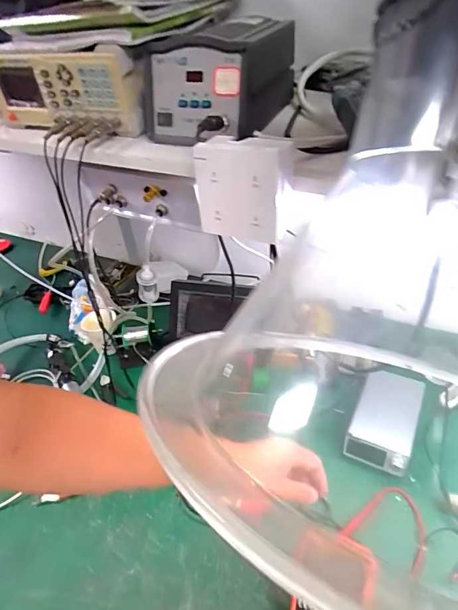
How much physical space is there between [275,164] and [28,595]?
637mm

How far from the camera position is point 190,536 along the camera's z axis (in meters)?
0.59

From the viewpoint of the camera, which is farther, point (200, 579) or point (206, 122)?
point (200, 579)

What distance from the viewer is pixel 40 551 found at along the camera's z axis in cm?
58.6

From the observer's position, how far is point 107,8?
16.60 inches

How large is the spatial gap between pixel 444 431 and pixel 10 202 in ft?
4.22

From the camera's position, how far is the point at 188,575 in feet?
1.82

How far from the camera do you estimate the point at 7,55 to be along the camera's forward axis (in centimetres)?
50.5

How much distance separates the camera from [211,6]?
558mm

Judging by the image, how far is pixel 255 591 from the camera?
20.74 inches

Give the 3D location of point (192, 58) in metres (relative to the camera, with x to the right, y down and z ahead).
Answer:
(-0.039, -0.264, 0.429)

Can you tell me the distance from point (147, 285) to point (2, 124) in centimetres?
31.9

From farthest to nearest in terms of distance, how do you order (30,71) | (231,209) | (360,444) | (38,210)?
(38,210) → (360,444) → (30,71) → (231,209)

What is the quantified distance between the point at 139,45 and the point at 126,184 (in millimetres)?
161

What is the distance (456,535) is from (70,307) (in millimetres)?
918

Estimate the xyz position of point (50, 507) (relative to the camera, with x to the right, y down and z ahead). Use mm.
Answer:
(-283, 321, 634)

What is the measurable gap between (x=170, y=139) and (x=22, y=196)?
2.966 feet

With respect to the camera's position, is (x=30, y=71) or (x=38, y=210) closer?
(x=30, y=71)

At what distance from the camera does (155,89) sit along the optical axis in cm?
46.4

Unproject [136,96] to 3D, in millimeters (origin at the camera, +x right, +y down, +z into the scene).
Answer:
(-111, -250, 480)

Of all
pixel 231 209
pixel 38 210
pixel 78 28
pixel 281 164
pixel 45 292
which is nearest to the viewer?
pixel 281 164

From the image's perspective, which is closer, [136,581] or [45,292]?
[136,581]

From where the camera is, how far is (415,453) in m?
0.63
